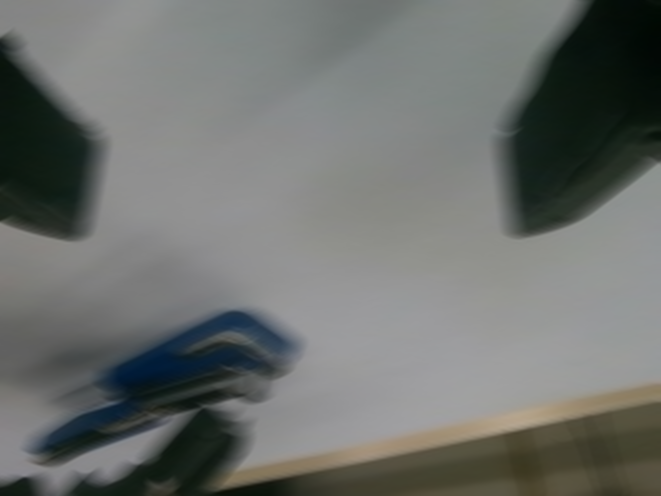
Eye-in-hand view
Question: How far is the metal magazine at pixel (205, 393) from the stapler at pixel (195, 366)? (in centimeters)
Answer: 1.7

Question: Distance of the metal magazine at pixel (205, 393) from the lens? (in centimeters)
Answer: 26.6

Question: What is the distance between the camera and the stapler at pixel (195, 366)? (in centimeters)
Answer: 26.9

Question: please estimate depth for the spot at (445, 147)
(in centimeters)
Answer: 17.2

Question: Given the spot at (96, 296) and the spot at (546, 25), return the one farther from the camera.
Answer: spot at (96, 296)

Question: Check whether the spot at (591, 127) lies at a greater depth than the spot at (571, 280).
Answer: no

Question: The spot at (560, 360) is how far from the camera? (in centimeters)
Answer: 29.1

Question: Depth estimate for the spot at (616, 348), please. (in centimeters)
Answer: 27.8

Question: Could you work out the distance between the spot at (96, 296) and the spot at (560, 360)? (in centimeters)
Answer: 28.9

